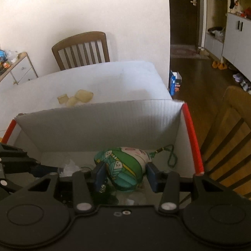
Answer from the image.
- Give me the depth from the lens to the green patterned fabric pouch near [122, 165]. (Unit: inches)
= 5.2
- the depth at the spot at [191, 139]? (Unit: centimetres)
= 13.8
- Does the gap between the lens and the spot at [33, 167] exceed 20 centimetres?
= Nope
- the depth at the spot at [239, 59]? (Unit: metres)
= 1.373
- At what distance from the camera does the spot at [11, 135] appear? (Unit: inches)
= 7.4
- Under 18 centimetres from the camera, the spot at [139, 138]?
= Nope
